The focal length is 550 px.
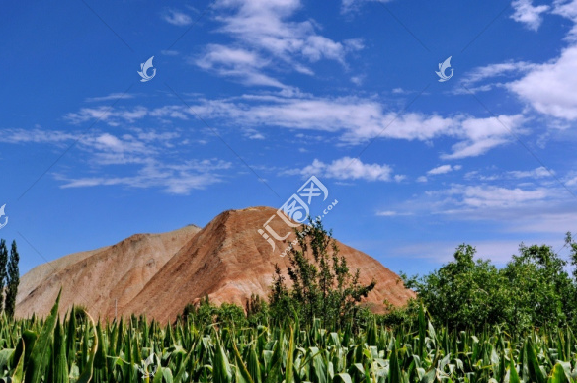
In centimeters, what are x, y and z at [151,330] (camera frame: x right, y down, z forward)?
(-124, 126, 490)

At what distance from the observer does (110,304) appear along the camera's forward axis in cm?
6703

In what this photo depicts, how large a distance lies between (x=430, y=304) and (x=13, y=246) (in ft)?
137

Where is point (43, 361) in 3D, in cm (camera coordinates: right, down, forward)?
(-89, 62, 197)

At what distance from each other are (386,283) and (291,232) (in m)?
13.8

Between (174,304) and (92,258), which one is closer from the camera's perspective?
(174,304)

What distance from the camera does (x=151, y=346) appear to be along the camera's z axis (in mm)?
3735

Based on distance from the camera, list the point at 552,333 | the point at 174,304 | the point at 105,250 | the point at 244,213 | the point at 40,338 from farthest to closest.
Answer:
the point at 105,250, the point at 244,213, the point at 174,304, the point at 552,333, the point at 40,338

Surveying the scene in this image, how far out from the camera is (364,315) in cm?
1648

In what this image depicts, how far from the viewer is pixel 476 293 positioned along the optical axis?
15.3 metres

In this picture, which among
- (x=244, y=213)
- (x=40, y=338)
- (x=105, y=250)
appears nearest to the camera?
(x=40, y=338)

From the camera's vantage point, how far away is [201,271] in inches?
2323

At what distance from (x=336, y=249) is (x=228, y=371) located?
13.2m

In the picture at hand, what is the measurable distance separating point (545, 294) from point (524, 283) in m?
1.68

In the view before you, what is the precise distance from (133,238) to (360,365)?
8070 cm

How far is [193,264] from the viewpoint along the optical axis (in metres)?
62.6

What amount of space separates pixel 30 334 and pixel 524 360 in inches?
113

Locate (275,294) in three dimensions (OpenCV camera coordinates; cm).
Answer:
(-49, 379, 1976)

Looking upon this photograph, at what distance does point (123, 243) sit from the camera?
8000 centimetres

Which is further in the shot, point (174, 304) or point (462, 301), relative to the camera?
point (174, 304)

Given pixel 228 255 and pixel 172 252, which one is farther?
pixel 172 252

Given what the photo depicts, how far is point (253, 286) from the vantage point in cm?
5234

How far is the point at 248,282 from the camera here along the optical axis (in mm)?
52429
